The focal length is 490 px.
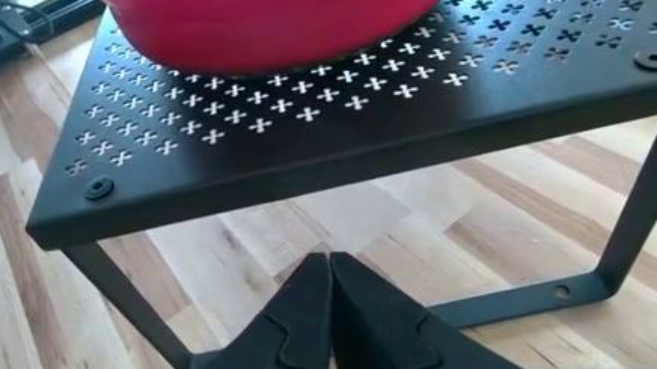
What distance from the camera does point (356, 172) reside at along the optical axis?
14.8cm

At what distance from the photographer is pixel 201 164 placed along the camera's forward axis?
0.490 feet

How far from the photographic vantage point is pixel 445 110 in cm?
14.9

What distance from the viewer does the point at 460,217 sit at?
0.289 m

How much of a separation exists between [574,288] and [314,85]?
0.555 feet

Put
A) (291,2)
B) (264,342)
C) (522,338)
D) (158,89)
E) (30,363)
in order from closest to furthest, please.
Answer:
(264,342) → (291,2) → (158,89) → (522,338) → (30,363)

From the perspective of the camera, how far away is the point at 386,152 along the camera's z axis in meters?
0.145

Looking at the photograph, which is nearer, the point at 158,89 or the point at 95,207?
the point at 95,207

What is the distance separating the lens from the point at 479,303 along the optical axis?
0.248 m

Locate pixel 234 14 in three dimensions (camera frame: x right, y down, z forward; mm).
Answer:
(-27, -49, 138)

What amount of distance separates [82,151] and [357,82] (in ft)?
0.323

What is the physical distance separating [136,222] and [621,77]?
0.150 m

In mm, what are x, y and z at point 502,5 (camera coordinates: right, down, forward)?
(63, -65, 182)

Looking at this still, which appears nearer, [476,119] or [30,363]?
[476,119]

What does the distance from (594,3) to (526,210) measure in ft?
0.451

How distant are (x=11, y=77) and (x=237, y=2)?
50.1cm

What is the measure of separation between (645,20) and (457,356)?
5.89 inches

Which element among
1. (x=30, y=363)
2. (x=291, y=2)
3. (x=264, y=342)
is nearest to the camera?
(x=264, y=342)

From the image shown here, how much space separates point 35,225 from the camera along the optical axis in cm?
14.3

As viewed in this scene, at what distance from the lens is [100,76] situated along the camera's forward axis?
19.8 centimetres

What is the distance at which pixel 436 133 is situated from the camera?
0.144m

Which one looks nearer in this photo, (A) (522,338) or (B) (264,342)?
(B) (264,342)

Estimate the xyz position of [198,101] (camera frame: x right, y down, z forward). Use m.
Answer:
(-0.047, -0.030, 0.173)
